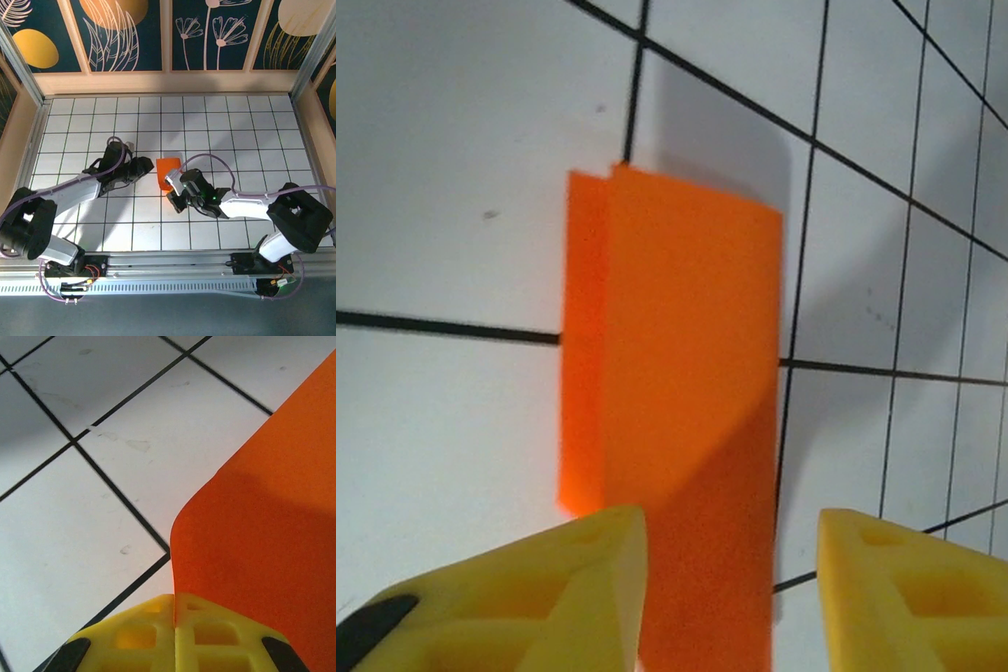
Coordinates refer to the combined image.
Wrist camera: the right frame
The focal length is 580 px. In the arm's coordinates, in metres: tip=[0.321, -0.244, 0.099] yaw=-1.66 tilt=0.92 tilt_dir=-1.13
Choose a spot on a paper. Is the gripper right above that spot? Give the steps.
Paper: at (680, 366)
Going straight down, the gripper lands at: (475, 443)
Offset right in the image ≈ 0.067 m
Offset up in the image ≈ 0.016 m
Image right, in the arm's axes = (cos(yaw), sin(yaw)) = (cos(-1.66), sin(-1.66)) = (-0.089, -0.996)
Image up, in the arm's axes = (-sin(yaw), cos(yaw)) = (0.996, -0.089)
Move = offset right × image right + offset up × image up = 0.067 × (-0.089, -0.996) + 0.016 × (0.996, -0.089) = (0.010, -0.068) m
New position = tip + move = (0.321, -0.244) + (0.010, -0.068) = (0.331, -0.312) m
Length of the move = √(0.010² + (-0.068)²) = 0.069 m
Lined up (within 0.02 m)? 0.069 ≥ 0.02, so no
